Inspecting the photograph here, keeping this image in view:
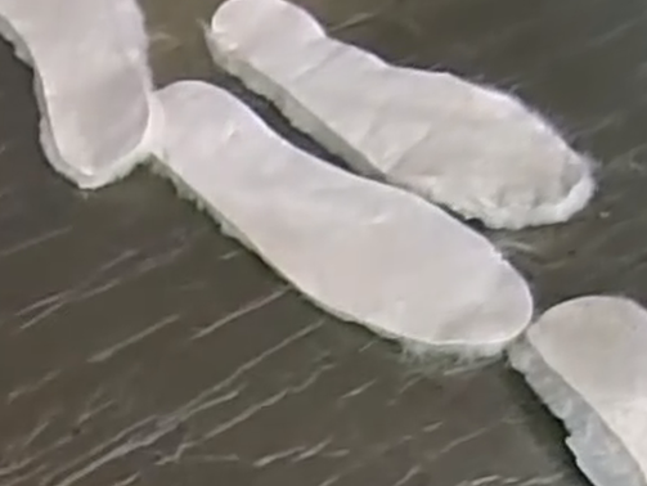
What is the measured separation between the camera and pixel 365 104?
0.618 meters

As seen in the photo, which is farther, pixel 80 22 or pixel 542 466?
pixel 80 22

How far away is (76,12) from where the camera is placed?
0.657 meters

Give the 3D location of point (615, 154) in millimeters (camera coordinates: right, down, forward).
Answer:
(184, -55, 614)

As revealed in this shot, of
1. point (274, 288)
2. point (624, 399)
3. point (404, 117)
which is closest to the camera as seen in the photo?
point (624, 399)

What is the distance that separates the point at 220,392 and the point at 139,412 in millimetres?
42

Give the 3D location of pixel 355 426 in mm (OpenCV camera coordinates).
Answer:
(16, 93, 478)

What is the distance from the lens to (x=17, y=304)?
0.513m

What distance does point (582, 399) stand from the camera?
46.0cm

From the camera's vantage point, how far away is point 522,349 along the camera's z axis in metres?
0.496

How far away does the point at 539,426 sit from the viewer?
482mm

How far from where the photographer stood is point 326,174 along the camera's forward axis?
57.1 centimetres

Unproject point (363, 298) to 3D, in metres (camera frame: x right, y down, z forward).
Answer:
(0.021, 0.030, 0.513)

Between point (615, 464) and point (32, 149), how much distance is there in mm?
387

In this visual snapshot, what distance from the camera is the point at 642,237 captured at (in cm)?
57.1

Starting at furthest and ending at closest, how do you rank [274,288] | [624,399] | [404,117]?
[404,117], [274,288], [624,399]

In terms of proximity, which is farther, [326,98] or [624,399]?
[326,98]

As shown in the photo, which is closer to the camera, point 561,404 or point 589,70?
point 561,404

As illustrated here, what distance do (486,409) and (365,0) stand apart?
0.341 metres

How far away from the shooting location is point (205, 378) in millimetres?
489

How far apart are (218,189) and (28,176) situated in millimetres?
119

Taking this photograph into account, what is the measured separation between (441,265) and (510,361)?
0.067 meters

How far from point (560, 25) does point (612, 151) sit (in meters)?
0.134
